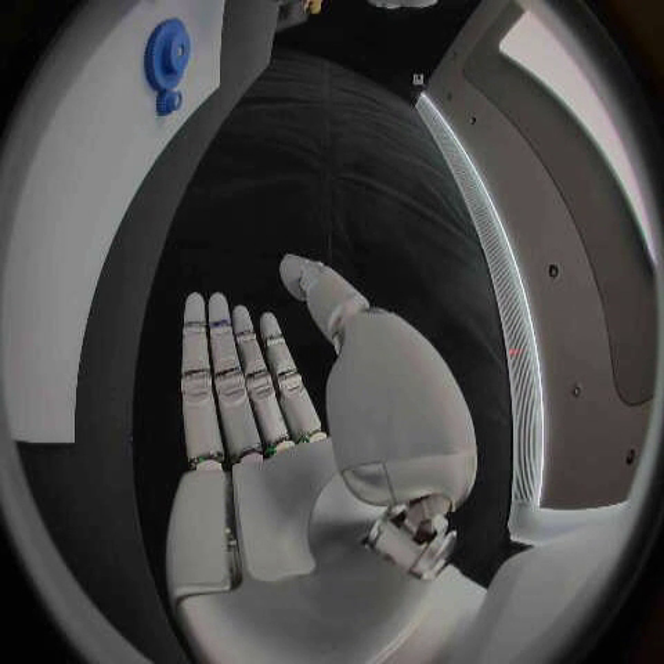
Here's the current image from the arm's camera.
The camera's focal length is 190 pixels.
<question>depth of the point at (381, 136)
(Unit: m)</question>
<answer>About 1.020 meters.</answer>
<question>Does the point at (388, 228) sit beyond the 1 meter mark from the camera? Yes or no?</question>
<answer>No.</answer>
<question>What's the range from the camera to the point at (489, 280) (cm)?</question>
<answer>About 104.9 centimeters.</answer>
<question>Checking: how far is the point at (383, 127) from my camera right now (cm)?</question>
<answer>About 108.7 centimeters.</answer>
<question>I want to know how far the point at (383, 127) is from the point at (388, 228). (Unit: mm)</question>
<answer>About 975 millimeters.</answer>
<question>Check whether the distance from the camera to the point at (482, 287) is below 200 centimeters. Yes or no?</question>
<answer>Yes.</answer>
